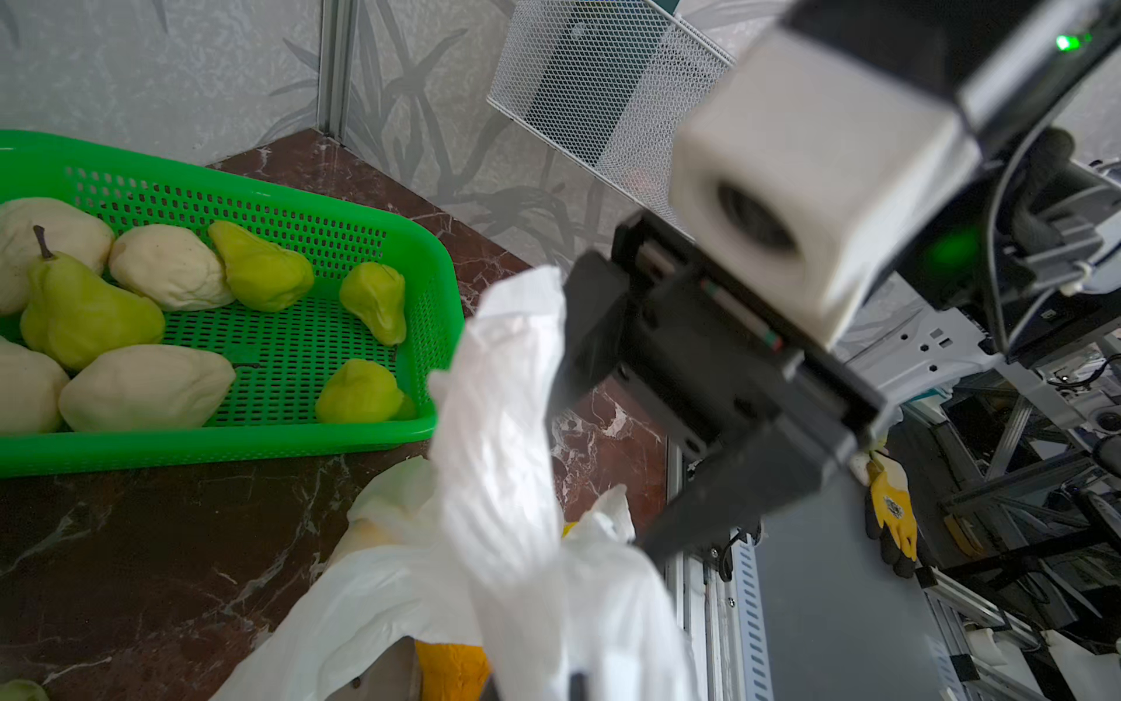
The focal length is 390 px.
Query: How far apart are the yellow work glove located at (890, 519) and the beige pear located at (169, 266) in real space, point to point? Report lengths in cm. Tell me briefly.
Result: Around 105.5 cm, point to point.
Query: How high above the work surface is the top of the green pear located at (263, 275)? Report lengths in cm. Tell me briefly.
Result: Its top is 7.3 cm up.
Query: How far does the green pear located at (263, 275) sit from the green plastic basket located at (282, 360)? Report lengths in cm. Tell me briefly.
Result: It comes to 7.8 cm.
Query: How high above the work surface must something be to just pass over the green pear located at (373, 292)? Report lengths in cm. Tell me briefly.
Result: Its top is 7.1 cm up.
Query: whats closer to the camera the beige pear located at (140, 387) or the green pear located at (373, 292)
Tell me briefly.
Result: Should be the beige pear.
